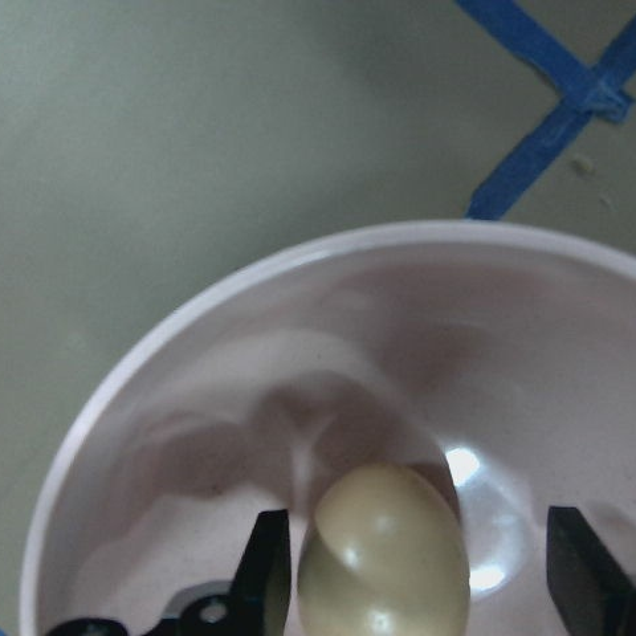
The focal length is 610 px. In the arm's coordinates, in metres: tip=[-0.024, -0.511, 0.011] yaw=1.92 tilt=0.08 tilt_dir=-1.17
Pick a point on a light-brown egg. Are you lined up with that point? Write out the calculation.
Light-brown egg: at (380, 563)
Going straight down, the gripper lands at: (415, 540)
Gap right in the picture ≈ -0.007 m
Gap up in the picture ≈ 0.006 m, ignoring height (the point only appears below the landing spot because of the viewpoint)
Picture right, in the arm's axes = (cos(yaw), sin(yaw)) = (cos(1.92), sin(1.92)) = (-0.342, 0.940)
Picture up, in the arm's axes = (-sin(yaw), cos(yaw)) = (-0.940, -0.342)
Move = gap right × picture right + gap up × picture up = -0.007 × (-0.342, 0.940) + 0.006 × (-0.940, -0.342) = (-0.003, -0.009) m
Goal = tip + move = (-0.024, -0.511) + (-0.003, -0.009) = (-0.027, -0.520) m
Length of the move = √((-0.003)² + (-0.009)²) = 0.009 m
Lined up (within 0.02 m)? 0.009 < 0.02, so yes
